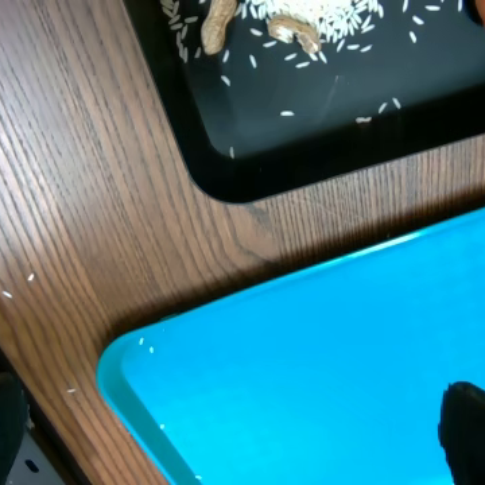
How far away is the teal tray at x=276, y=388 from the hand's fingertips?
(A) 11.4 cm (B) 5.2 cm (C) 24.9 cm
C
